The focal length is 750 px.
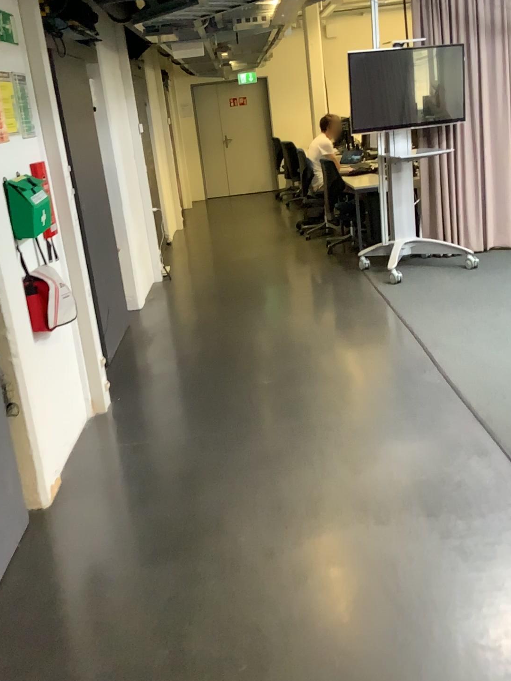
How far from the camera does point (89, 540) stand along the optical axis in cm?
297

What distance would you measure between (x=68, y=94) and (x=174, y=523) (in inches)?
109

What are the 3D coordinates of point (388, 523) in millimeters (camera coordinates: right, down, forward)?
(502, 686, 2846)

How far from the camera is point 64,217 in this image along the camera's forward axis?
146 inches

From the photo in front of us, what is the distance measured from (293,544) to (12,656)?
1.01m

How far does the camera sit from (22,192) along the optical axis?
3.23m

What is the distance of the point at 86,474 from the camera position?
11.6ft

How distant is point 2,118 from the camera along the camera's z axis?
3.17 metres

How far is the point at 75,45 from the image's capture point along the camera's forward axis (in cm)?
462

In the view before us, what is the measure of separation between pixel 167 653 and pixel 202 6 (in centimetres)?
308

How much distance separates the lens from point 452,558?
2597mm

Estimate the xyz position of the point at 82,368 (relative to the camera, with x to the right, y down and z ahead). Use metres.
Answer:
(-0.93, 0.15, 4.04)

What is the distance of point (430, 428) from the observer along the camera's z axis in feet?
11.7

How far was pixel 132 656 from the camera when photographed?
7.63 ft

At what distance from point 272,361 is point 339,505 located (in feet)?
5.98

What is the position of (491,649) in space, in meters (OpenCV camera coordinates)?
(0.67, 0.88, 2.18)

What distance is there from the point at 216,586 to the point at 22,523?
0.94m
